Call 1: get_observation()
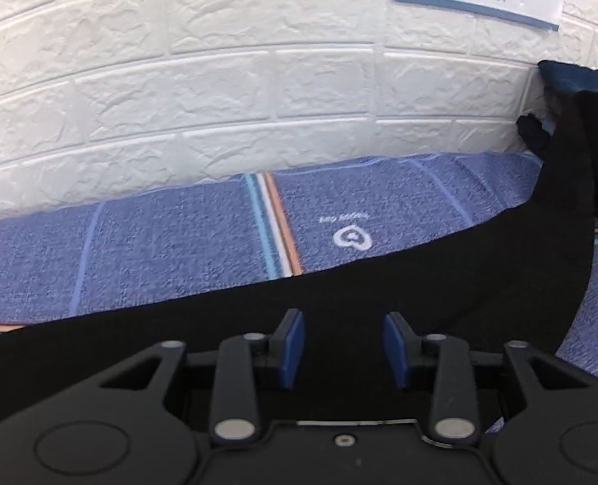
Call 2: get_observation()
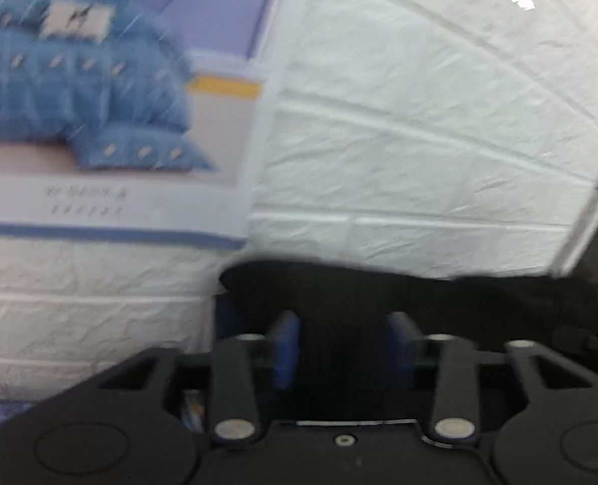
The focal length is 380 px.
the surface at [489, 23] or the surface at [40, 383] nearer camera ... The surface at [489, 23]
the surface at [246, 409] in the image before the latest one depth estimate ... 6.8 centimeters
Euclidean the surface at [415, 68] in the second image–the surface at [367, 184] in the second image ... 10.2 centimeters
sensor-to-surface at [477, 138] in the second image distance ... 31.2 centimeters
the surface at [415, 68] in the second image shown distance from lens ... 25.1 centimeters
